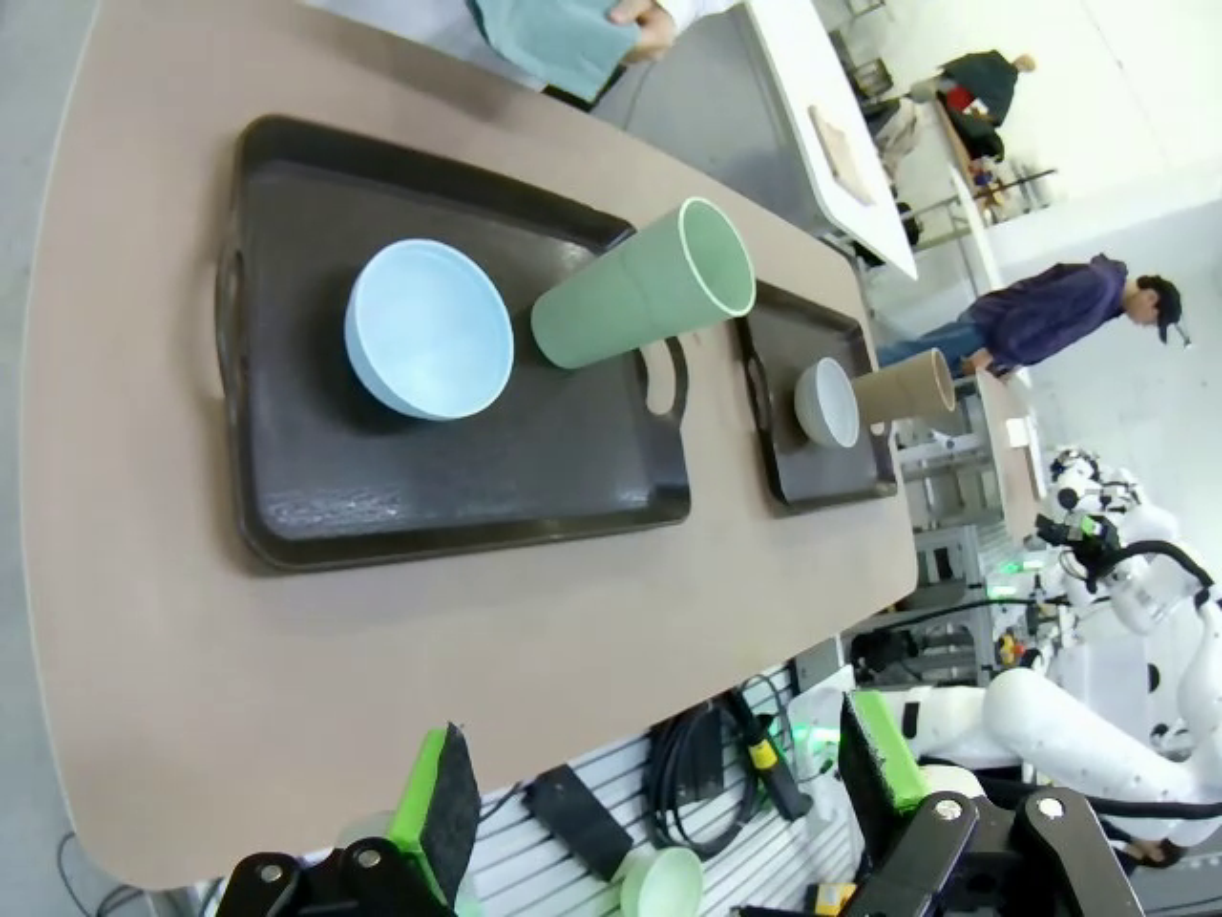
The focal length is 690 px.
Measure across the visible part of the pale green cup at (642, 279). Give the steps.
Physical size ≈ 17.7 cm
Endpoints: (532, 315), (743, 248)
Apparent size = √((743 - 532)² + (315 - 248)²) = 221 px
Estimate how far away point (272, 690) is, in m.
0.35
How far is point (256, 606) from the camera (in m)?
0.36
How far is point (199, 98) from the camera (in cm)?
35.7
